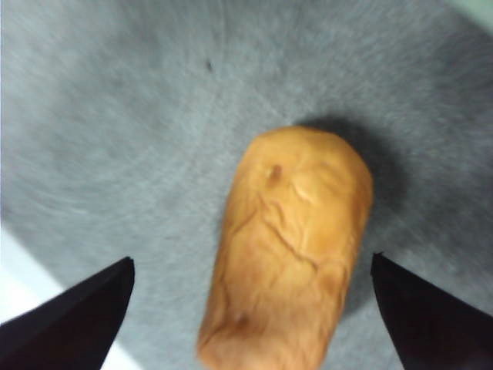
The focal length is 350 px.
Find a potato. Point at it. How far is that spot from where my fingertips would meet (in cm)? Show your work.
Where the fingertips would meet: at (255, 267), depth ≈ 12.3 cm
Potato: at (289, 247), depth ≈ 9.9 cm
Forward = object depth - fingertip depth = 9.9 - 12.3 = -2.4 cm
Right of the fingertips ≈ 0.9 cm
Down from the fingertips ≈ -1.2 cm
Total distance = sqrt(forward^2 + right^2 + down^2) = sqrt((-2.4)^2 + 0.9^2 + (-1.2)^2) = 2.8 cm
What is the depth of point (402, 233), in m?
0.14
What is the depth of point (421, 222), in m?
0.13
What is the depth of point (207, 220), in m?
0.16
